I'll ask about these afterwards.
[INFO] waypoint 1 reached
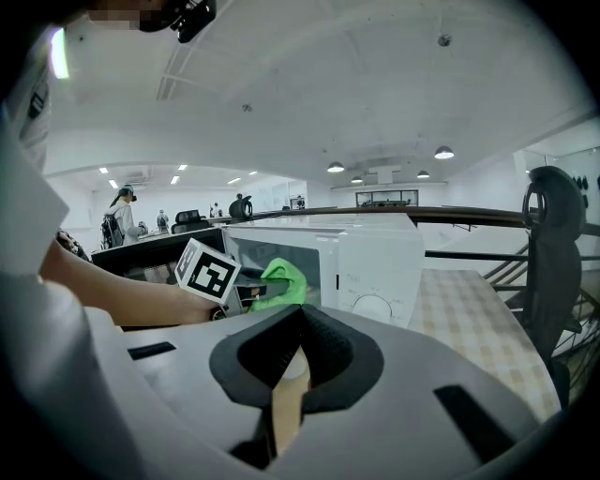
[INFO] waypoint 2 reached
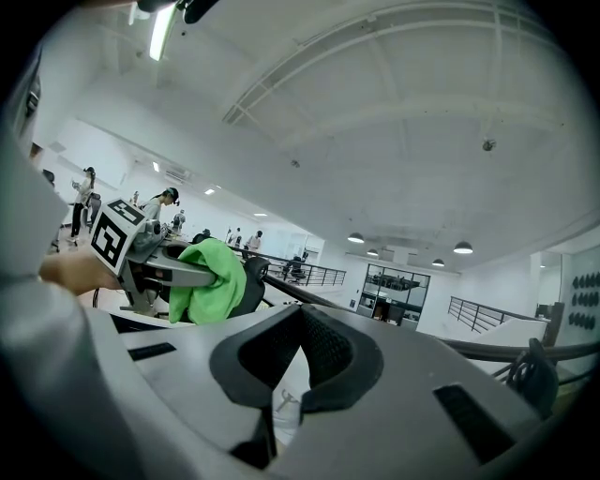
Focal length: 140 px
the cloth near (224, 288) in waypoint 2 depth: 19 cm
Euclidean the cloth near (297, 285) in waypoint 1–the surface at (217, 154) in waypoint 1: 386 cm
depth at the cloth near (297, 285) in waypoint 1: 29 cm
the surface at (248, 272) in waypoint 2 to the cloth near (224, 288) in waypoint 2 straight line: 99 cm
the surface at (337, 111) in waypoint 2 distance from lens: 194 cm
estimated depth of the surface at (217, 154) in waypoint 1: 286 cm
